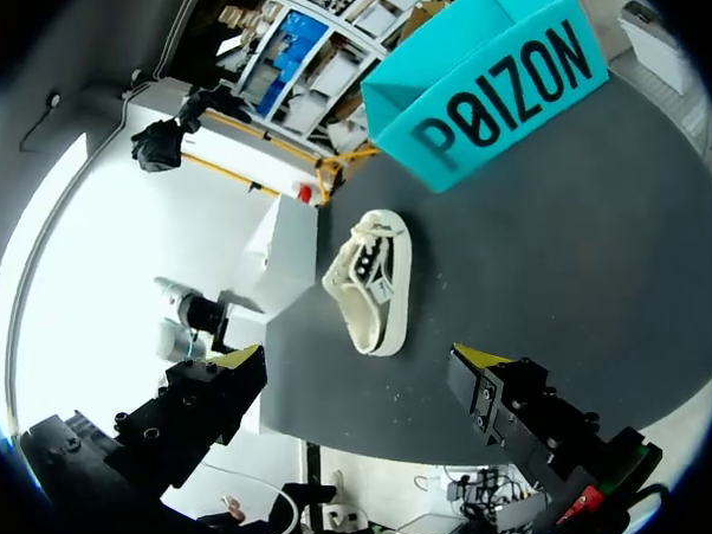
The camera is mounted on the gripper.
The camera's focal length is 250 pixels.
greater camera distance (the shoe at column 371, row 283, pixel column 335, row 329):
pixel column 335, row 329
d_depth(pixel column 198, row 159, the shoebox at column 487, row 81) (metres):
1.11
camera range to pixel column 256, row 103 (metres):
2.23
camera-to-pixel column 317, row 135 distance (metres):
2.51
pixel column 318, row 111 z distance from camera (metres):
2.01
